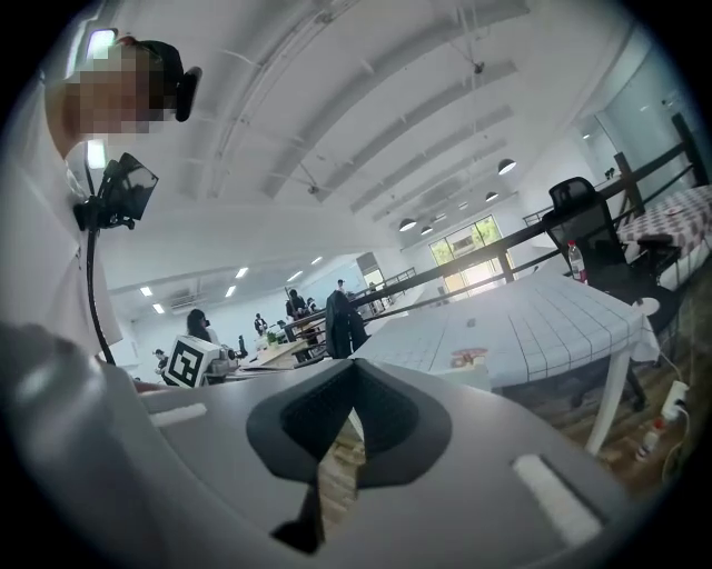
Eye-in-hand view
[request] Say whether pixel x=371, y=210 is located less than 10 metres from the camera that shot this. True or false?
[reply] true
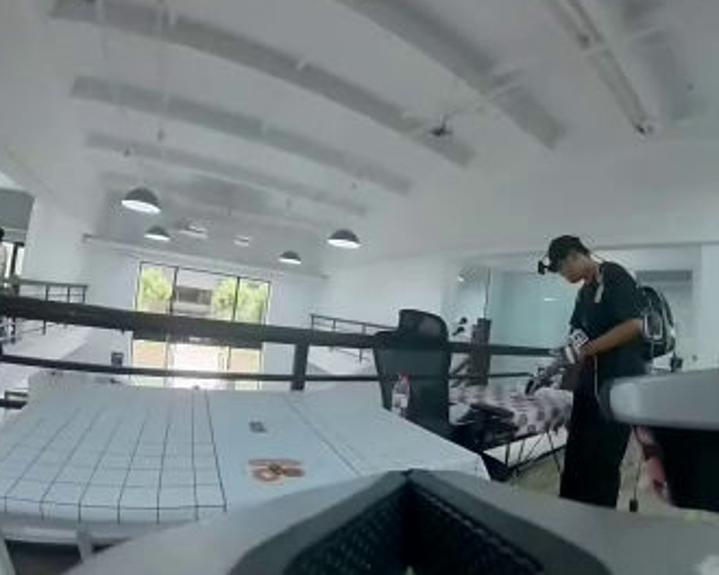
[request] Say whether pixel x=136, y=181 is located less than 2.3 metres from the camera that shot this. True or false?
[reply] false
